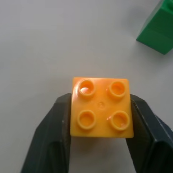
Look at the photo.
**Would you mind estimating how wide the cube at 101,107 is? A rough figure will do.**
Something like 3 centimetres.

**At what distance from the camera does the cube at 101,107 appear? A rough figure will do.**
The camera is 8 centimetres from the cube at 101,107.

